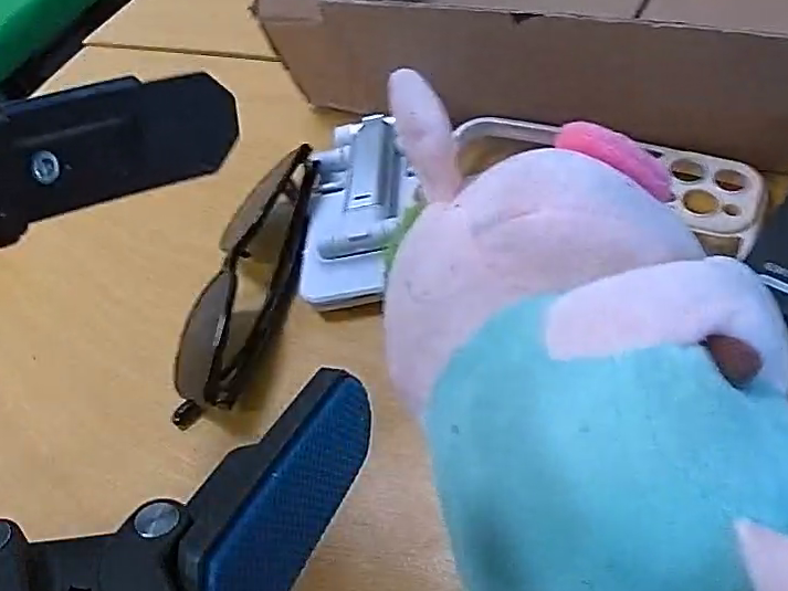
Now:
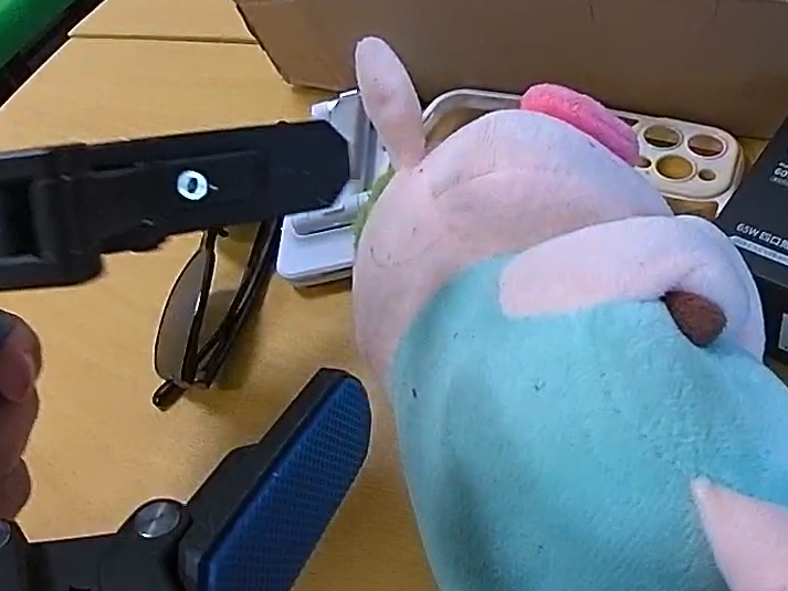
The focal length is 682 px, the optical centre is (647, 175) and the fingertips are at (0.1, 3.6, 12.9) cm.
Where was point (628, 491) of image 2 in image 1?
[674, 530]
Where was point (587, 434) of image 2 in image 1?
[635, 475]
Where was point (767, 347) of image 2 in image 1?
out of view
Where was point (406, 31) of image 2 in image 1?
[433, 59]
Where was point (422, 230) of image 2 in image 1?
[461, 267]
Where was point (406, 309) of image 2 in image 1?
[445, 346]
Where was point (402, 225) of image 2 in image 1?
[440, 262]
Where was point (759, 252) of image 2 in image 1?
[787, 291]
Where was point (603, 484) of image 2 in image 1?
[651, 523]
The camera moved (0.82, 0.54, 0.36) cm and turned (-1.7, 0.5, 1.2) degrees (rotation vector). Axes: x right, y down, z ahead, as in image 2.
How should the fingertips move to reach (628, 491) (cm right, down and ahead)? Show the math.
In image 1: (674, 530)
Lens distortion: too large to triangulate
Estimated depth ≈ 10.8 cm
Right of the camera ≈ -0.3 cm
Down from the camera ≈ 5.4 cm
Offset = (right, down, depth) − fingertips = (-0.3, 5.4, 10.8) − (0.1, 3.6, 12.9) = (-0.4, 1.8, -2.1) cm
Would the fingertips close on that exact spot? maybe
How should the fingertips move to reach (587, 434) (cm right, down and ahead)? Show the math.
In image 1: (635, 475)
Lens distortion: noticeable, but triangulation still works here
Corrected for the turn = (635, 475) rotated by (1.7, -0.5, -1.2) degrees = (635, 451)
Disparity in x = 635 − 587 = 48 px
Pixels from centre = 635 − 647 = -12 px
Depth = (focal length × move right − pixels from centre × move ahead) / disparity = (682 × 0.82 − (-12) × 0.36) / 48 = (559.24 − (-4.32)) / 48 = 563.56 / 48 = 11.7 cm
Right of the camera ≈ -1.1 cm
Down from the camera ≈ 4.7 cm
Offset = (right, down, depth) − fingertips = (-1.1, 4.7, 11.7) − (0.1, 3.6, 12.9) = (-1.2, 1.1, -1.2) cm
Would the fingertips close on that exact spot? yes
